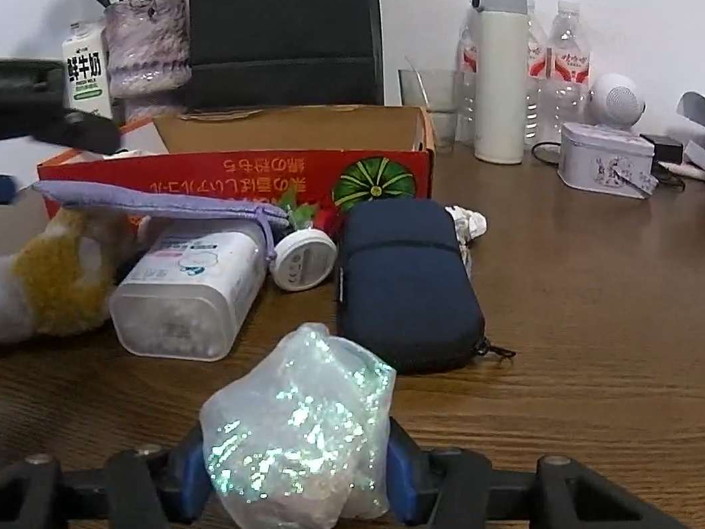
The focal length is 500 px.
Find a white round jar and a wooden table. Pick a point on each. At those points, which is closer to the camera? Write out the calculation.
White round jar: at (302, 261), depth ≈ 28.6 cm
Wooden table: at (600, 348), depth ≈ 23.2 cm
Comparison: 23.2 < 28.6
Closer: wooden table
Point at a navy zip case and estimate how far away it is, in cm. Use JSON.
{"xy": [404, 282], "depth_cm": 24.2}
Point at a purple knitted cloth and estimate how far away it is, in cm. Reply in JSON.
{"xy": [157, 207], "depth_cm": 26.1}
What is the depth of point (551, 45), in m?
0.546
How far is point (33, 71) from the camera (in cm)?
16.9
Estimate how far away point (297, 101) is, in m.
0.608
